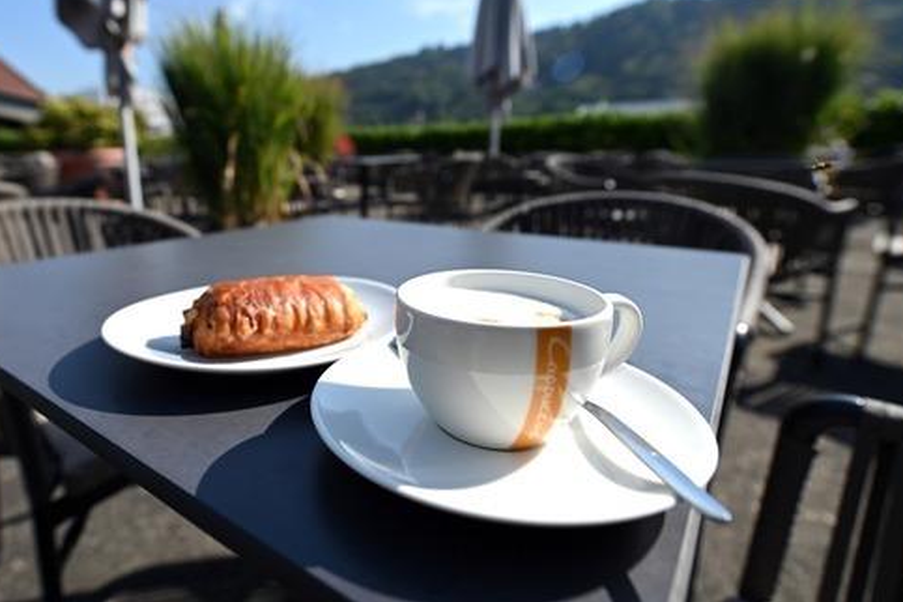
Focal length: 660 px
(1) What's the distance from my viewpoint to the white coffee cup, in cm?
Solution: Roughly 25.2 cm.
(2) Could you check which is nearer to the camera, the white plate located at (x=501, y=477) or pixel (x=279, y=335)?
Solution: The white plate located at (x=501, y=477).
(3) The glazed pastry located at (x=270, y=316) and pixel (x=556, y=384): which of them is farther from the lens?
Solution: The glazed pastry located at (x=270, y=316).
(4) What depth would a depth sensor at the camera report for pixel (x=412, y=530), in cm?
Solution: Roughly 23.6 cm.
